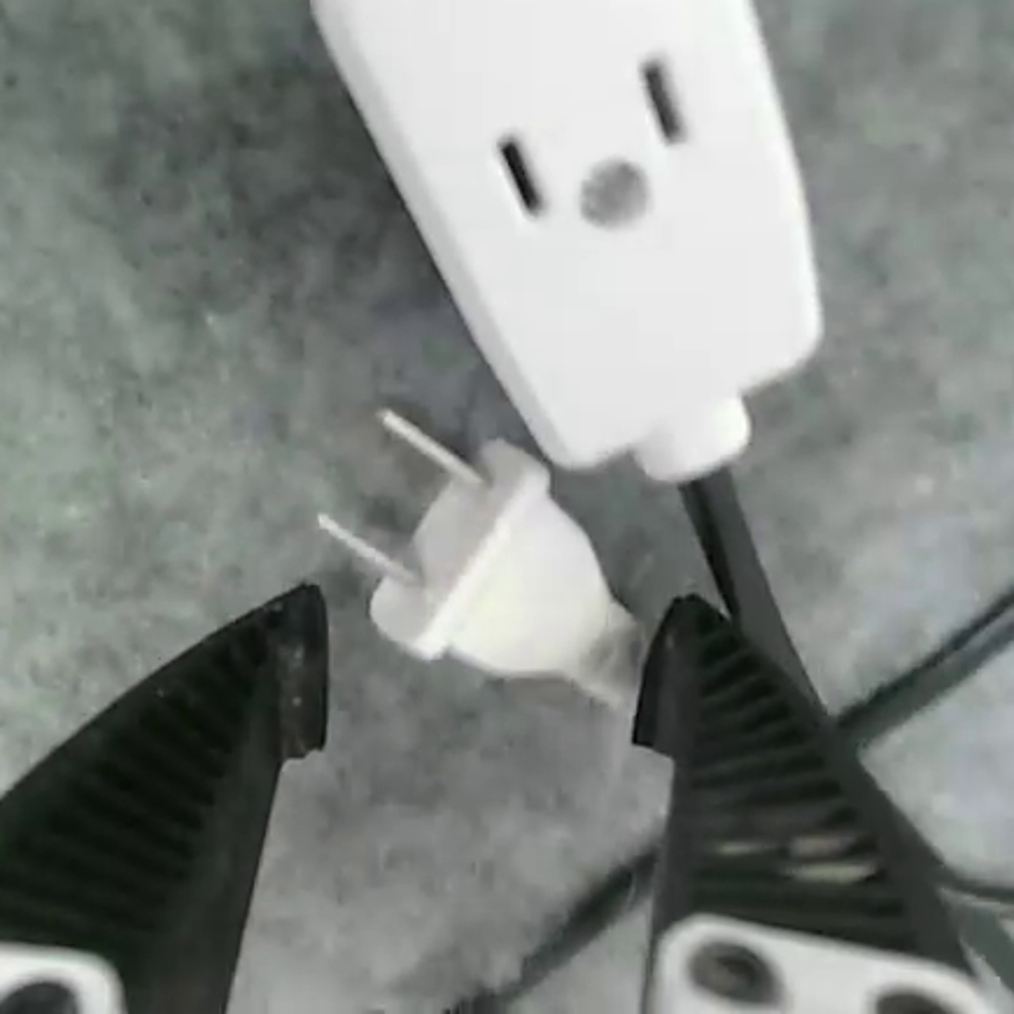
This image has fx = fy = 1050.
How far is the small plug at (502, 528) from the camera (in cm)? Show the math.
Real size ≈ 2.3 cm
Edge pixels: (459, 659), (528, 453)
Size in the image = √((528 - 459)² + (659 - 453)²) = 217 px
Distance from the camera = focal length × real size / size in the image = 1050 × 2.3 / 217 = 11.1 cm
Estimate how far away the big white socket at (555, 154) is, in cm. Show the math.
Real size ≈ 2.9 cm
Edge pixels: (415, 222), (766, 53)
Size in the image = √((766 - 415)² + (222 - 53)²) = 390 px
Distance from the camera = focal length × real size / size in the image = 1050 × 2.9 / 390 = 7.8 cm
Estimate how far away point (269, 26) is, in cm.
9.8
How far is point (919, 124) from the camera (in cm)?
10.3
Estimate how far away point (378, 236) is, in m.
0.106
